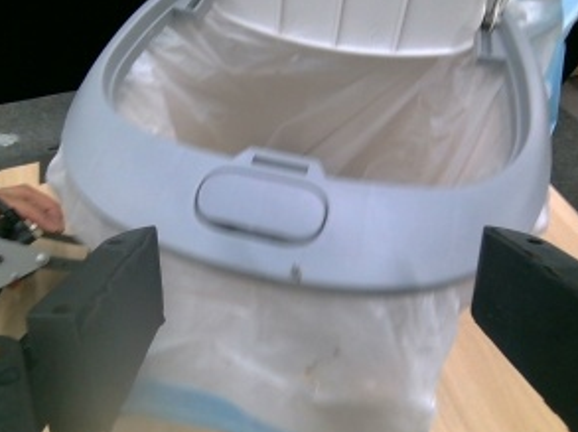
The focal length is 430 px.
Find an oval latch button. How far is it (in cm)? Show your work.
Location: (263, 208)
Edge pixels: (199, 189), (323, 220)
Apparent size = √((323 − 199)² + (220 − 189)²) = 128 px
Actual size ≈ 4.1 cm
Depth = focal length × actual size ÷ apparent size = 430 × 4.1 ÷ 128 = 13.8 cm
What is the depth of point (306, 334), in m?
0.140
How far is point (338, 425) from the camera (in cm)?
14.6
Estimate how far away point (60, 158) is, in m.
0.172
